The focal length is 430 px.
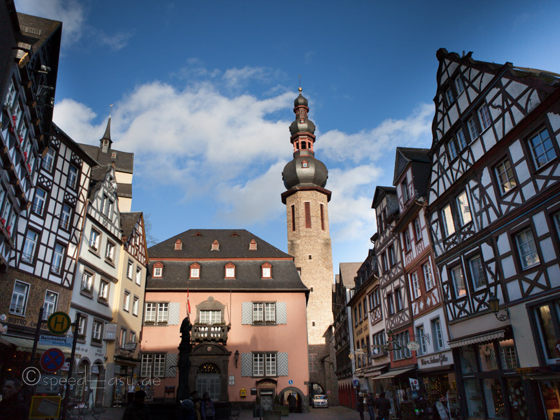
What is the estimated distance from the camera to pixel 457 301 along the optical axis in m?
16.2

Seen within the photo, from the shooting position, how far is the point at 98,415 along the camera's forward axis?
17.7m

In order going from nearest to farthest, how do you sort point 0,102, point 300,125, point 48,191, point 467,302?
1. point 0,102
2. point 467,302
3. point 48,191
4. point 300,125

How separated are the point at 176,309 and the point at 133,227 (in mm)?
6710

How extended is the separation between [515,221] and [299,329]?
19227mm

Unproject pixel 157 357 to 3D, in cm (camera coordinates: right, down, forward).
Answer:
(-812, 976, 2864)

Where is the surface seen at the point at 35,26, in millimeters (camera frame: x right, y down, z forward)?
(-9806, -7335, 17316)

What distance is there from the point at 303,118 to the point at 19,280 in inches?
1696

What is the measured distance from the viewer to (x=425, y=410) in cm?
1674

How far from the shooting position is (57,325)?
9.53 metres

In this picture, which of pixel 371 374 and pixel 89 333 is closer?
pixel 89 333

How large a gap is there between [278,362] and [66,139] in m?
18.5

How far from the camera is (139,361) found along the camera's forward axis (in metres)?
26.8

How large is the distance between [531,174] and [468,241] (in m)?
3.78

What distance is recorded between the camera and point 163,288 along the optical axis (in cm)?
3034

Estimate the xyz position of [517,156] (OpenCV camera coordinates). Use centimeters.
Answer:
(717, -161, 1313)

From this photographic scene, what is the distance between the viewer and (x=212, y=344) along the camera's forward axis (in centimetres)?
2826

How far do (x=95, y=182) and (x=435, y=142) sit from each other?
17.6m

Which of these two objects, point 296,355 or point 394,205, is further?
point 296,355

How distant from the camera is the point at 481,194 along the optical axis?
48.8 feet

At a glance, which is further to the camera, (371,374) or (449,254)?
(371,374)

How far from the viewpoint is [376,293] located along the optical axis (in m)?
27.3

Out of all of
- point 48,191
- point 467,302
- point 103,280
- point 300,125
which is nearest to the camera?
point 467,302
